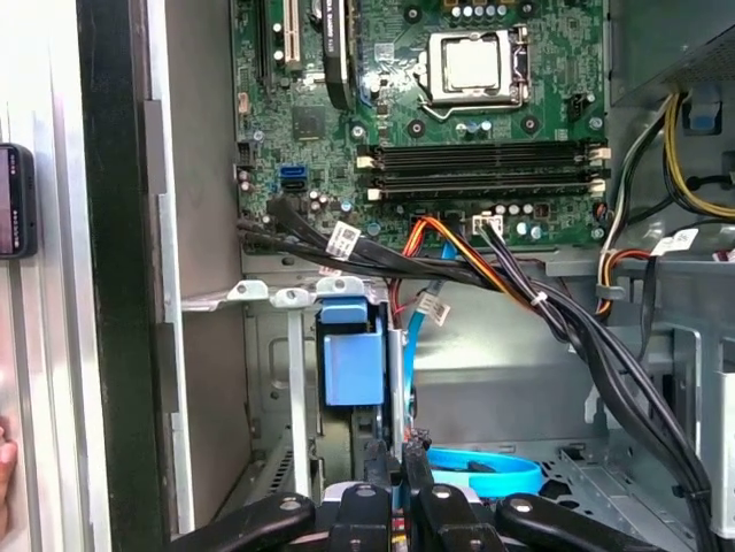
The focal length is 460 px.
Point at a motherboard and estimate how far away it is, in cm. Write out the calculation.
Location: (388, 112)
Endpoints: (238, 124), (604, 124)
Size in pixels = 604 - 238 = 366 px
Physical size: about 24.2 cm
Distance = focal length * physical size / size in pixels = 460 * 24.2 / 366 = 30.4 cm
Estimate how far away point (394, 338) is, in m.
0.177
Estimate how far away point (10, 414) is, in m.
0.335
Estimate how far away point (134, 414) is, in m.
0.153
